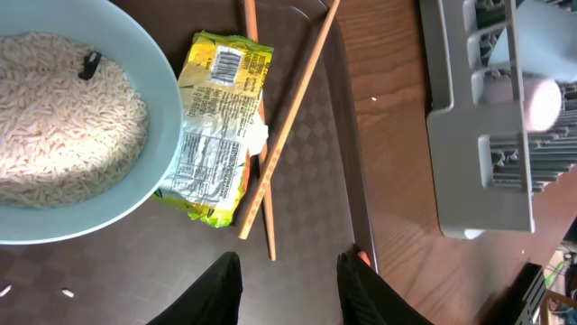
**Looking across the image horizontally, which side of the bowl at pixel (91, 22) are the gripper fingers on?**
right

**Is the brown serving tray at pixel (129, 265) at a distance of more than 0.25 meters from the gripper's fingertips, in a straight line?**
No.

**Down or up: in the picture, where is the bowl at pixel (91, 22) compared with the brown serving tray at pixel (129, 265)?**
up

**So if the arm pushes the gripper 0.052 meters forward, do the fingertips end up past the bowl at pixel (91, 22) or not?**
No.

